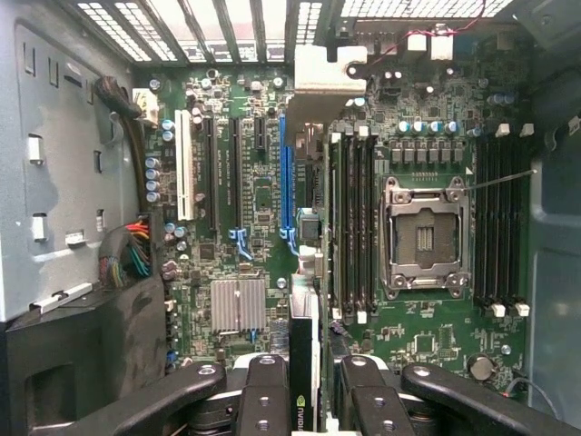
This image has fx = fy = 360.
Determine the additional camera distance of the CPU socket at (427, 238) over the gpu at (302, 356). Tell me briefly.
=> Something like 177 mm.
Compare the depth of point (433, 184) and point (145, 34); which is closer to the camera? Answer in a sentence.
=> Point (145, 34) is closer to the camera.
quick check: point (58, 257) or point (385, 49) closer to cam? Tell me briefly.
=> Going with point (58, 257).
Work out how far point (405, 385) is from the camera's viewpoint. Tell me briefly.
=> Depth: 97 mm.
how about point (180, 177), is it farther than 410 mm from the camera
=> no
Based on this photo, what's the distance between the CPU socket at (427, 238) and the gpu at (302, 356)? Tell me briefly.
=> 211 mm or so.
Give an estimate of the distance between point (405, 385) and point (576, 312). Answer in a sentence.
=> My estimate is 239 mm.
